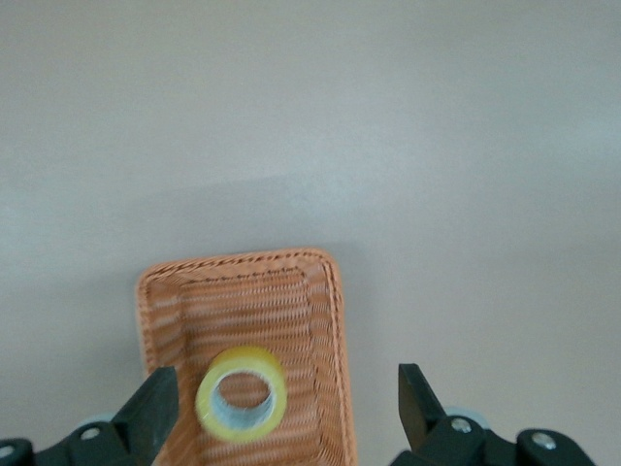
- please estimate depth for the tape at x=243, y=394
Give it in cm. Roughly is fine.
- ~50 centimetres
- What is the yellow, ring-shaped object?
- A roll of tape
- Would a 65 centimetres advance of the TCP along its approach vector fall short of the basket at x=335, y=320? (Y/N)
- N
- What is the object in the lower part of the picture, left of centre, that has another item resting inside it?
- A basket
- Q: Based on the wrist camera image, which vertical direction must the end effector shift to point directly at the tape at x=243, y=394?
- down
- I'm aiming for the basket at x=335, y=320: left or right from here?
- right
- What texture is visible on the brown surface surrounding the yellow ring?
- A woven texture
